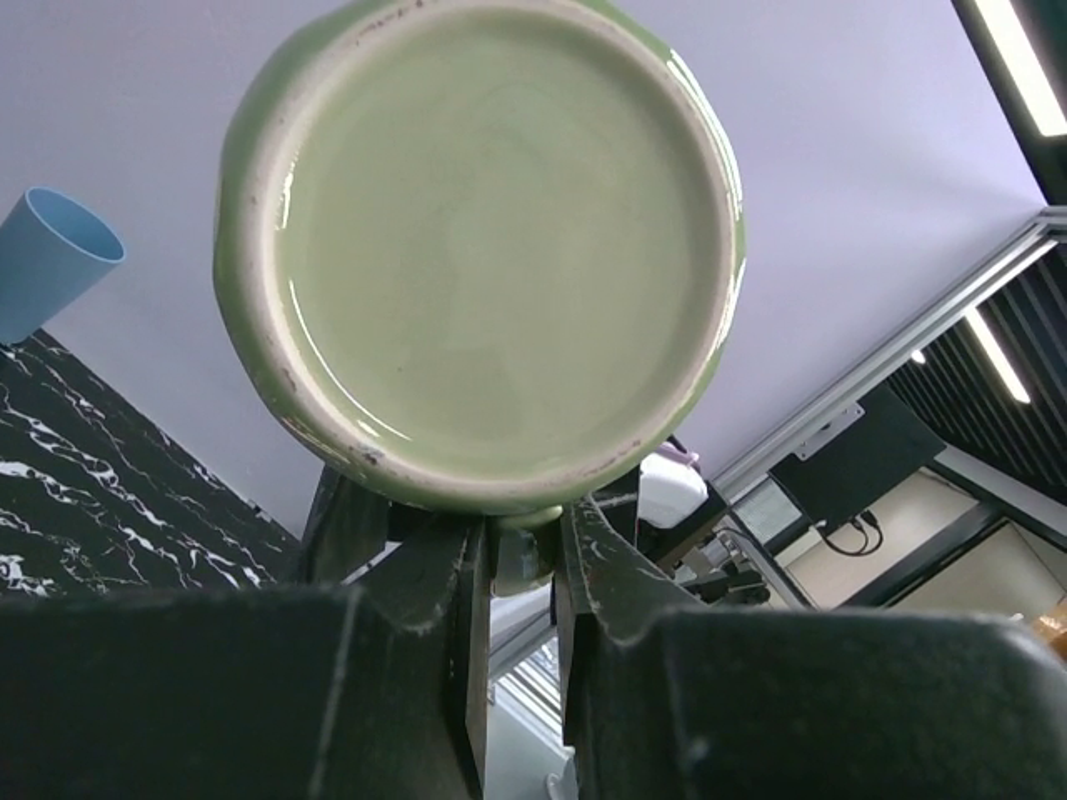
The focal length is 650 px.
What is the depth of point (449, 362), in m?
0.094
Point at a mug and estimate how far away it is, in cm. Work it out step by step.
Pixel: (479, 234)
Opposite edges: (215, 265), (742, 265)
Size in the image = 742 - 215 = 527 px
Actual size ≈ 7.5 cm
Depth = focal length · actual size / size in the image = 650 · 7.5 / 527 = 9.3 cm
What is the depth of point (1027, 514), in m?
3.601
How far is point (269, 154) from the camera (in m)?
0.083
